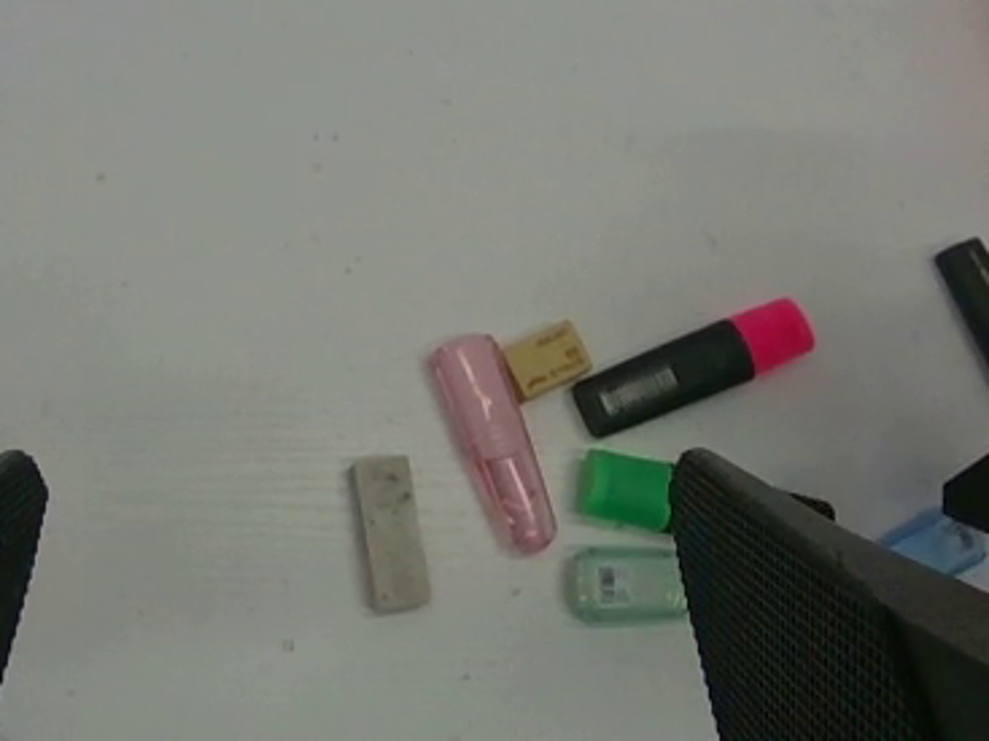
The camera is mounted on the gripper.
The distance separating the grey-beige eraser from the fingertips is 9.2 in.
